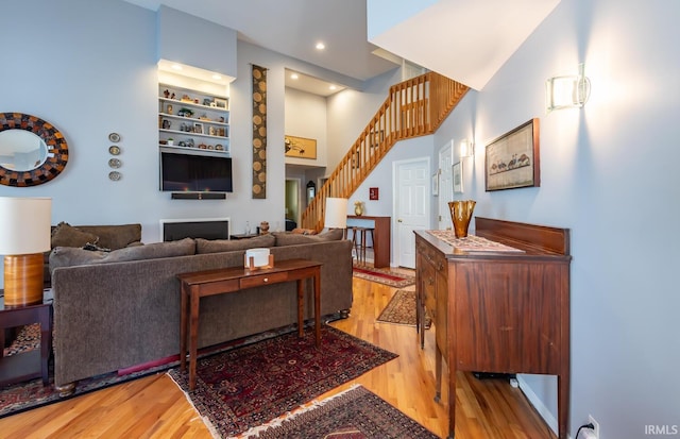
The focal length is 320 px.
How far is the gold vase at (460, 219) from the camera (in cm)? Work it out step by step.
Opposite edges: (461, 200), (461, 238)
Real size ≈ 29.0 cm
Size in the image = 238 − 200 = 38 px
Distance = focal length × real size ÷ size in the image = 320 × 29.0 ÷ 38 = 244.2 cm
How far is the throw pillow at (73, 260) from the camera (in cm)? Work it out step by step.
Opposite edges: (49, 270), (107, 252)
Real size ≈ 41.2 cm
Size in the image = √((107 − 49)² + (270 − 252)²) = 61 px
Distance = focal length × real size ÷ size in the image = 320 × 41.2 ÷ 61 = 216.1 cm
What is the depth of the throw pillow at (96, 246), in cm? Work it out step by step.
Opposite edges: (83, 246), (110, 250)
Real size ≈ 31.0 cm
Size in the image = √((110 − 83)² + (250 − 246)²) = 27 px
Distance = focal length × real size ÷ size in the image = 320 × 31.0 ÷ 27 = 367.4 cm
